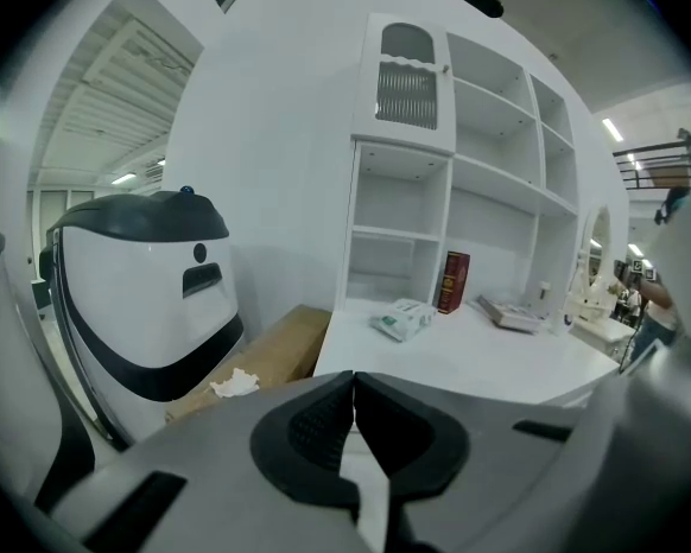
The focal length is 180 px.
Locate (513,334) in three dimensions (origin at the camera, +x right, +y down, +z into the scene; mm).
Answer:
(557, 188, 443)

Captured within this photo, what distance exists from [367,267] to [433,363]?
501 mm

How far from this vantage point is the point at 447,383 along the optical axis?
261mm

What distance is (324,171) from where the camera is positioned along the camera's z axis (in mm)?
712

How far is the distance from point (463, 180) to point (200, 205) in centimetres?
89.9

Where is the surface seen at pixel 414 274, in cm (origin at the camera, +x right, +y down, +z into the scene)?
(27.2, -0.8, 67.5)

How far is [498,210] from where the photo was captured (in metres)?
0.670

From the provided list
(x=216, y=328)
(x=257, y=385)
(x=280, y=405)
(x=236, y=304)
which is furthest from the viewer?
(x=236, y=304)

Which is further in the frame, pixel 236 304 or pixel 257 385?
pixel 236 304

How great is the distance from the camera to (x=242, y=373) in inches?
12.81

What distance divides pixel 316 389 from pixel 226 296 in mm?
640

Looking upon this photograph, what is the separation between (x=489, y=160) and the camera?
61.6 cm

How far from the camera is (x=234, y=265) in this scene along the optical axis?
0.831 m

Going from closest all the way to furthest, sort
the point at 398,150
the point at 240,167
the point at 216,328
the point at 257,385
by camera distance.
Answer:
1. the point at 257,385
2. the point at 398,150
3. the point at 216,328
4. the point at 240,167

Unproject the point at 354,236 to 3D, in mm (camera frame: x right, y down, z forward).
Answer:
(37, -167, 740)

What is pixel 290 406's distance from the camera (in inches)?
2.44

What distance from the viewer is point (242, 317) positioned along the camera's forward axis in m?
0.887

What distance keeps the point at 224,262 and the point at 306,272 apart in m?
0.348

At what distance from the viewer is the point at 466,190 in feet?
2.164

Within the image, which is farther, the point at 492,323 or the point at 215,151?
the point at 215,151

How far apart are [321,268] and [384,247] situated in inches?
11.48

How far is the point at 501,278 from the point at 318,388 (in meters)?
1.032

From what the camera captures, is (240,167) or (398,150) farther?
(240,167)
